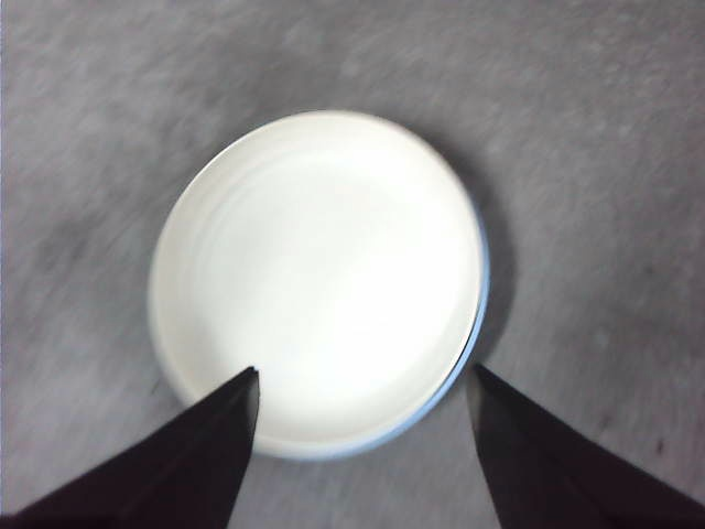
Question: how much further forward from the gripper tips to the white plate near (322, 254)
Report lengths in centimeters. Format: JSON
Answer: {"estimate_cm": 19.3}

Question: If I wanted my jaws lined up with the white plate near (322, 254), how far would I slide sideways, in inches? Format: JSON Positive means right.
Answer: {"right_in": -1.0}

